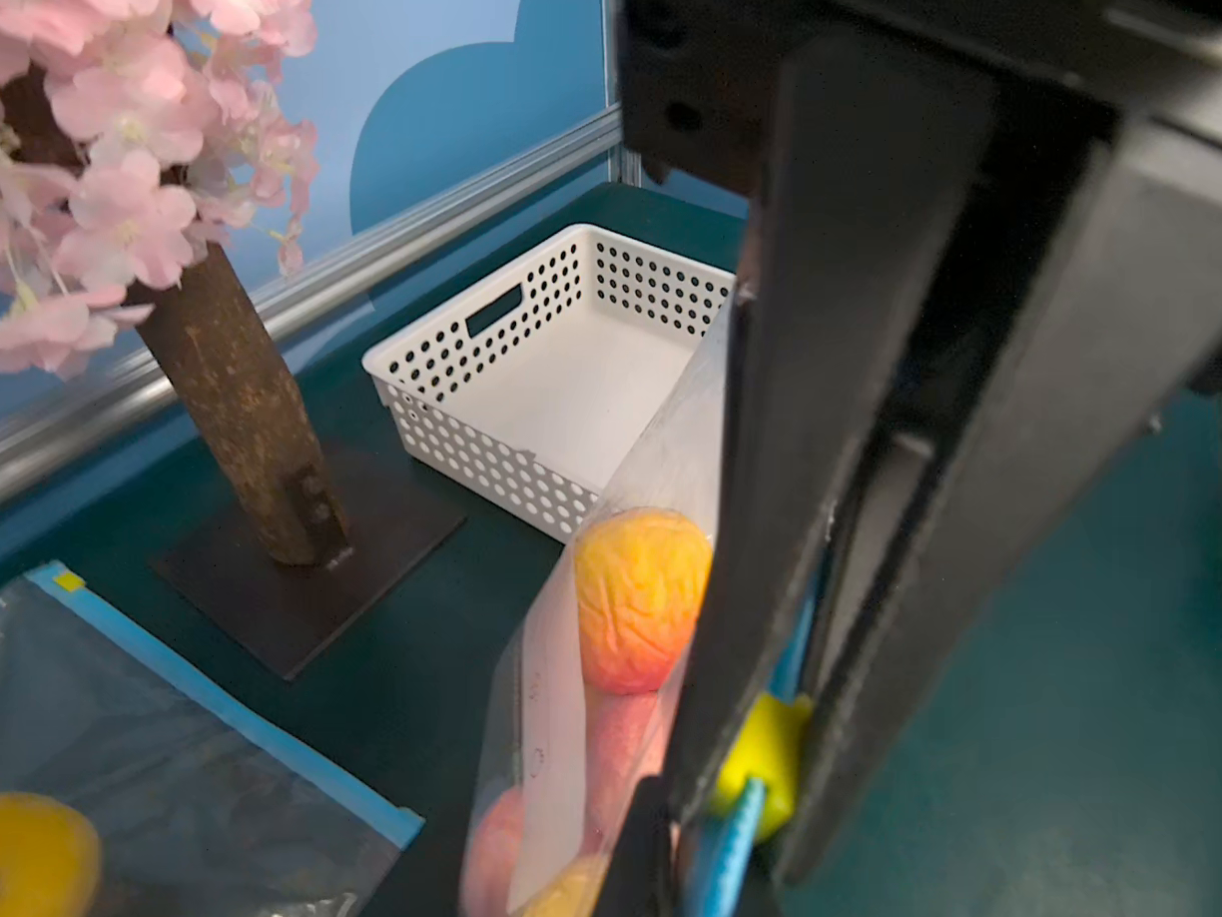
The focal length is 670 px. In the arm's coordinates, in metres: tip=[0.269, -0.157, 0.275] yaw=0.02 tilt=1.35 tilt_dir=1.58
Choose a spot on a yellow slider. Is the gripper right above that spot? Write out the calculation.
Yellow slider: at (762, 748)
Going straight down, the gripper lands at: (684, 777)
Offset right in the image ≈ 0.010 m
Offset up in the image ≈ -0.002 m
Image right, in the arm's axes = (cos(yaw), sin(yaw)) = (cos(0.02), sin(0.02)) = (1.000, 0.020)
Image up, in the arm's axes = (-sin(yaw), cos(yaw)) = (-0.020, 1.000)
Move = offset right · image right + offset up · image up = 0.010 · (1.000, 0.020) + (-0.002) · (-0.020, 1.000) = (0.010, -0.002) m
New position = tip + move = (0.269, -0.157) + (0.010, -0.002) = (0.279, -0.159) m
Length of the move = √(0.010² + (-0.002)²) = 0.010 m
Lined up (within 0.02 m)? 0.010 < 0.02, so yes
